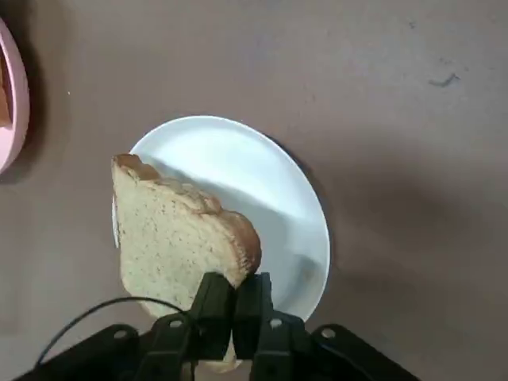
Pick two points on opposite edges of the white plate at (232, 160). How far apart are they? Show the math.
Real span: about 15.0 cm
Edges: (177, 119), (325, 279)
Apparent span = sqrt((325 - 177)^2 + (279 - 119)^2) = 218 px
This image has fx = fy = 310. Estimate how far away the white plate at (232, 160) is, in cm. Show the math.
Distance from the camera = focal length * real span / apparent span = 310 * 15.0 / 218 = 21.3 cm
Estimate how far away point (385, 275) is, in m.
0.21
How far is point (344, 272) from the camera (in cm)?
21.7
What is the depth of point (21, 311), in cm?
39.0
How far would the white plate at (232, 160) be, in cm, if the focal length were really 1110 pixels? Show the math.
Distance from the camera = focal length * real span / apparent span = 1110 * 15.0 / 218 = 76.4 cm
